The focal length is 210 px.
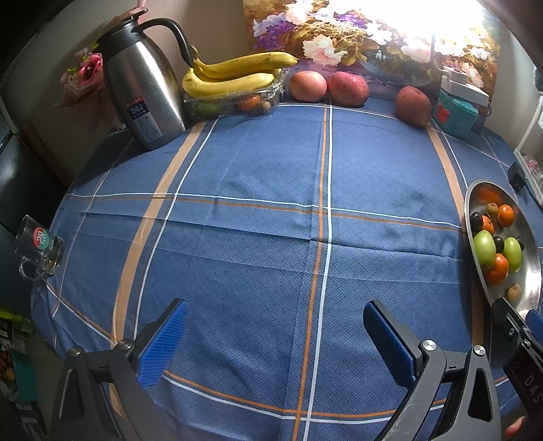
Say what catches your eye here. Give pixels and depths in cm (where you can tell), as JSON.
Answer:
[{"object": "steel thermos jug", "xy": [143, 85], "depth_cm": 21.6}, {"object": "glass mug", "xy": [39, 248]}]

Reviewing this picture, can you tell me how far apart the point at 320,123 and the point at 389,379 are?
359 millimetres

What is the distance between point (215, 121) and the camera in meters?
0.330

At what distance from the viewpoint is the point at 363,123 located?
11.42 inches

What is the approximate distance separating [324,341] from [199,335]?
12.1 centimetres

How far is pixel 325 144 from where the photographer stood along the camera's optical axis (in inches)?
10.82

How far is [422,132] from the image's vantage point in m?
0.277

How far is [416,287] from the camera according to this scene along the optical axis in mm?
177

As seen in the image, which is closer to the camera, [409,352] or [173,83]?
[409,352]

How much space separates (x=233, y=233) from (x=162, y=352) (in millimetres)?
163

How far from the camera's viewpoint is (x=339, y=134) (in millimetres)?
282

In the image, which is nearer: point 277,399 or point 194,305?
point 277,399

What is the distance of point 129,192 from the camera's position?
28.3 centimetres

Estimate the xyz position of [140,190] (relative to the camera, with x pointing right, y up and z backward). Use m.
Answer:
(-0.218, 0.079, -0.280)

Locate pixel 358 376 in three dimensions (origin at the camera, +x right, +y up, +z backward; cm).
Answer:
(7.6, -12.5, -14.9)

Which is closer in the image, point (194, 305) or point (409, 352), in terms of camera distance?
point (409, 352)

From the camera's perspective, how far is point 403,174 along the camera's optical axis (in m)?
0.238

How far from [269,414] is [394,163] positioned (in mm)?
339
